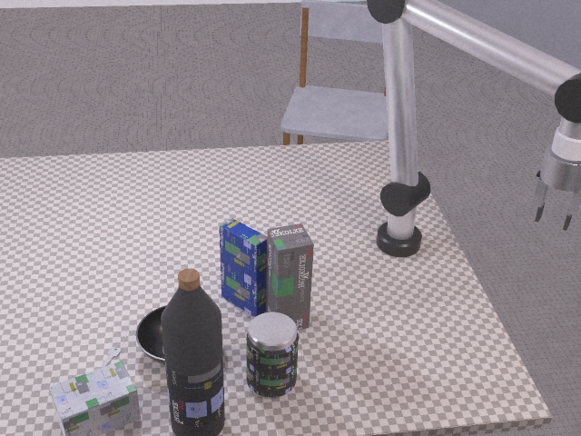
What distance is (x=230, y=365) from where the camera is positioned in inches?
51.75

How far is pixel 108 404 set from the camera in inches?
45.50

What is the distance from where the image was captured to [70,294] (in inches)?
57.31

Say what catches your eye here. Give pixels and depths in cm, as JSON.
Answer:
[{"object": "jar", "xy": [271, 354], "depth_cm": 119.2}]

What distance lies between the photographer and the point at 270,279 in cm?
134.9

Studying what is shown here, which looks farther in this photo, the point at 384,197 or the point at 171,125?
the point at 171,125

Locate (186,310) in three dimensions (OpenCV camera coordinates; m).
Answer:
(-0.146, 0.130, 1.037)

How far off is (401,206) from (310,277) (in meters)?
0.298

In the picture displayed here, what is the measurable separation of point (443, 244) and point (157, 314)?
651mm

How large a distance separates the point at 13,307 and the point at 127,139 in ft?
8.104

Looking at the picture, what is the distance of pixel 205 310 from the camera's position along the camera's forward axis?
3.438 ft

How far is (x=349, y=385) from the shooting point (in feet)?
4.214

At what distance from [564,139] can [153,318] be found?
2.571ft

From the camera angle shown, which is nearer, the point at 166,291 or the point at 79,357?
the point at 79,357

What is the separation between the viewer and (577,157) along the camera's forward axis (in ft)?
4.023

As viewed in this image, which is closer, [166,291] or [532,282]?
[166,291]

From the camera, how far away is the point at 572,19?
4231 mm

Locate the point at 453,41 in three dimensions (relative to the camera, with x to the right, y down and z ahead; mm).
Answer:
(284, -308, 1285)
